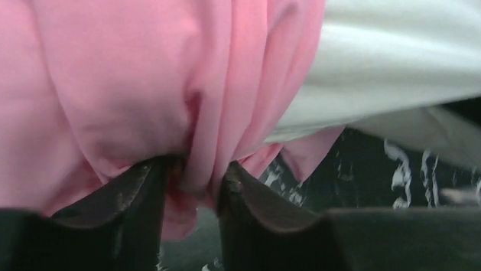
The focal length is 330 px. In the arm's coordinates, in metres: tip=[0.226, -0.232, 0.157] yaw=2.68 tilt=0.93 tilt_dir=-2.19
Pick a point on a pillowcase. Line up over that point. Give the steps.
Pillowcase: at (128, 64)
Going straight down, the gripper lands at: (187, 152)
Offset right in the picture ≈ -0.027 m
Offset up in the picture ≈ 0.032 m
Picture right, in the arm's axes = (cos(yaw), sin(yaw)) = (cos(2.68), sin(2.68)) = (-0.895, 0.445)
Picture up, in the arm's axes = (-sin(yaw), cos(yaw)) = (-0.445, -0.895)
Move = offset right · picture right + offset up · picture up = -0.027 · (-0.895, 0.445) + 0.032 · (-0.445, -0.895) = (0.010, -0.041) m
New position = tip + move = (0.226, -0.232) + (0.010, -0.041) = (0.236, -0.273) m
Length of the move = √(0.010² + (-0.041)²) = 0.042 m
Lined up before the move (within 0.02 m)? 0.042 ≥ 0.02, so no
